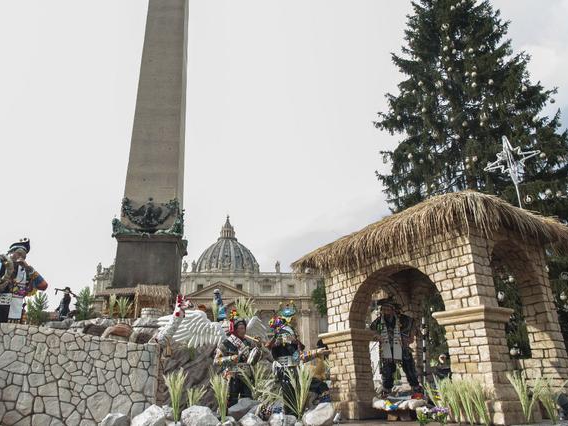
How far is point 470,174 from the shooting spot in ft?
52.2

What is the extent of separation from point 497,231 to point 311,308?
204ft

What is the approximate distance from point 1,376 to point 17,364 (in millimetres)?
256

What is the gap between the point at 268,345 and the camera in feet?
23.1

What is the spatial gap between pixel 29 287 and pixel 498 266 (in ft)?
33.5

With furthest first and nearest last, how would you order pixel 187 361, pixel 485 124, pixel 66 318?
pixel 485 124 > pixel 66 318 > pixel 187 361

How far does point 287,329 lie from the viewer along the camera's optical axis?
7.08m

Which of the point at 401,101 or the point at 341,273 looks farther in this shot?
the point at 401,101

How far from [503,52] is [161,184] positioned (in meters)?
13.0

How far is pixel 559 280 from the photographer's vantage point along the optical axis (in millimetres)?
12787

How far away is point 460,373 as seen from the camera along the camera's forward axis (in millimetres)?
7324

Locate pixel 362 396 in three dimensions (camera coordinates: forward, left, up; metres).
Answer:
(8.89, -1.51, -3.55)

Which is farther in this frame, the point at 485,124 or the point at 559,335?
the point at 485,124

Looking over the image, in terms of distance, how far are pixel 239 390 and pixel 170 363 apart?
11.3 feet

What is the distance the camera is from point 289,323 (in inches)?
291

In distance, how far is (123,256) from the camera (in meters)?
14.0

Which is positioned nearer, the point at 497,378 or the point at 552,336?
the point at 497,378

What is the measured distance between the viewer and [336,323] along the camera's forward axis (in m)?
9.76

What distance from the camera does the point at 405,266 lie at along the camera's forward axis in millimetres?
8944

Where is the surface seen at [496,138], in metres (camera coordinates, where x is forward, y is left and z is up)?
(16.41, -7.51, 2.63)

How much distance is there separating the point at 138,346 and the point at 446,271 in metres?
5.25

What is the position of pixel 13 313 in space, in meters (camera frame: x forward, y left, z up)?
(7.73, 4.66, -1.73)

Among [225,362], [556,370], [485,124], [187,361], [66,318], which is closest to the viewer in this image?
[225,362]
